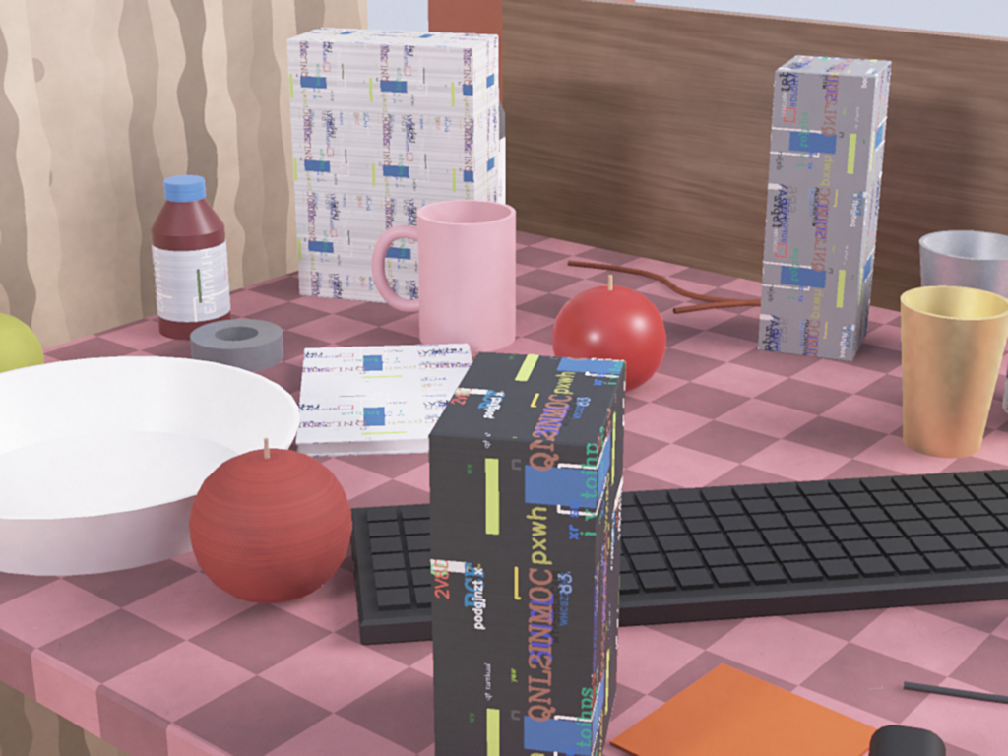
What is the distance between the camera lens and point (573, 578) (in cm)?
58.4

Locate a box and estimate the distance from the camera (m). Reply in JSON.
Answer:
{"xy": [527, 555], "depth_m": 0.584}

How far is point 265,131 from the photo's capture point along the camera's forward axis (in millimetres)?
1445

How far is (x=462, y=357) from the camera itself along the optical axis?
1.098 metres

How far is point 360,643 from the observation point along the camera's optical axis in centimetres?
74.2

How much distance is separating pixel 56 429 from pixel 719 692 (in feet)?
1.591

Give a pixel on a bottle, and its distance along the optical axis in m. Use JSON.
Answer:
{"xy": [189, 260], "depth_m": 1.141}

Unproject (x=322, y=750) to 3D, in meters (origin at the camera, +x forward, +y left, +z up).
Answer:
(0.663, 0.079, -0.161)

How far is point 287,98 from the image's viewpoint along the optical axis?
4.785 ft

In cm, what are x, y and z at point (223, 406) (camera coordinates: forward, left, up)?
(97.3, 17.8, -1.8)

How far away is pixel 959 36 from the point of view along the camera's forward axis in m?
1.210

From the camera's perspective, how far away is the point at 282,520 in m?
0.744

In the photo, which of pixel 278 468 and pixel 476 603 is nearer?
pixel 476 603

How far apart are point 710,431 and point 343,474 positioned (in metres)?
0.242

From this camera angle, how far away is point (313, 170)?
122.4cm

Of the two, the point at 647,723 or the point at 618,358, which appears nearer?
the point at 647,723

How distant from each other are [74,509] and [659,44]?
74.3 cm

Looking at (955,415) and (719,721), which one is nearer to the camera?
(719,721)

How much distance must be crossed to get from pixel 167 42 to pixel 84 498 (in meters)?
0.573
